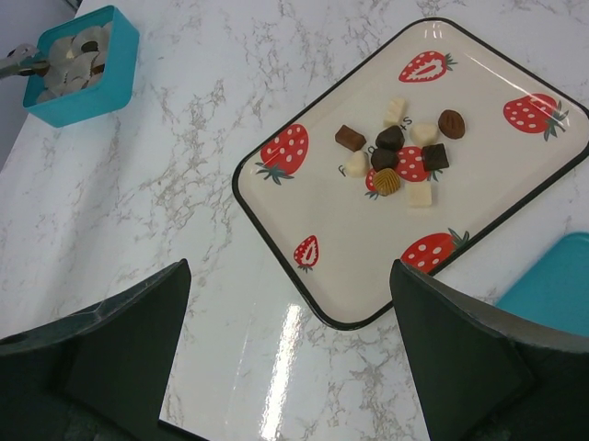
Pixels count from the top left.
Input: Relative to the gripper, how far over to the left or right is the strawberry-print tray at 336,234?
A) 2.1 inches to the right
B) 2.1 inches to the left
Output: A) 2.1 inches to the right
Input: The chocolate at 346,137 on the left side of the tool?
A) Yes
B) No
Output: B) No
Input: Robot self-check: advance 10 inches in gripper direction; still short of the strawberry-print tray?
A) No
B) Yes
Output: A) No
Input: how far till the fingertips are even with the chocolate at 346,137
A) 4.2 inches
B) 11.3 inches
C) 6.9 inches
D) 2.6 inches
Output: B) 11.3 inches
